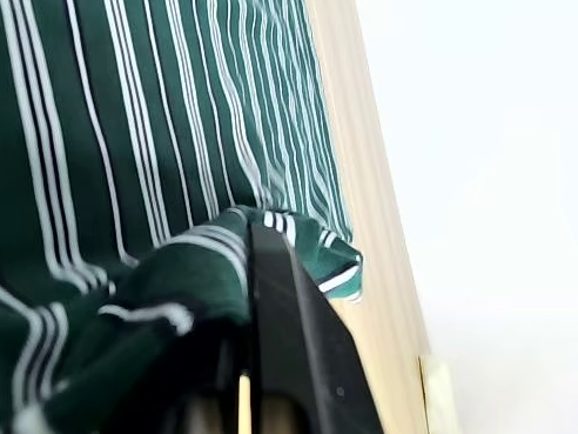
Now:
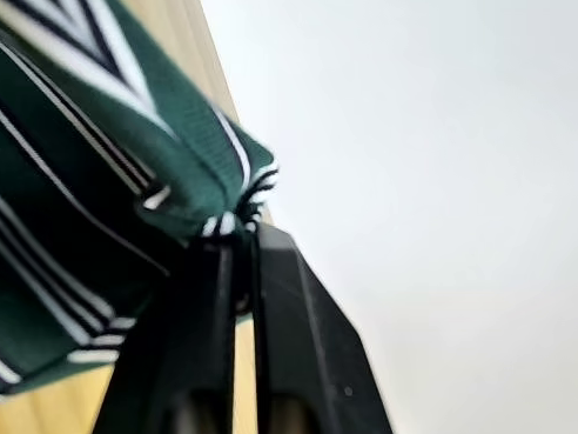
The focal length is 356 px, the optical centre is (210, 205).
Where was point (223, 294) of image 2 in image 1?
on the gripper
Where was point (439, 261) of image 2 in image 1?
out of view
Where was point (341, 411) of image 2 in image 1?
on the gripper
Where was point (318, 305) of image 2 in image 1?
on the gripper
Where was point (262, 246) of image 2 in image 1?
on the gripper
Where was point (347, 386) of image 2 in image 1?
on the gripper
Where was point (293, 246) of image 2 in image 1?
on the gripper
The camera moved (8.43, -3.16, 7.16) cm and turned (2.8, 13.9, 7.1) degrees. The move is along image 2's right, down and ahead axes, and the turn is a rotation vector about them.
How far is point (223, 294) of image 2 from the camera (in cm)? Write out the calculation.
Same point in image 1: it moves with the camera, so can't triangulate
Estimated depth ≈ 6.5 cm
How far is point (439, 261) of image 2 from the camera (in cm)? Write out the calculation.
Same point in image 1: out of view, so can't triangulate
Estimated depth ≈ 58.4 cm
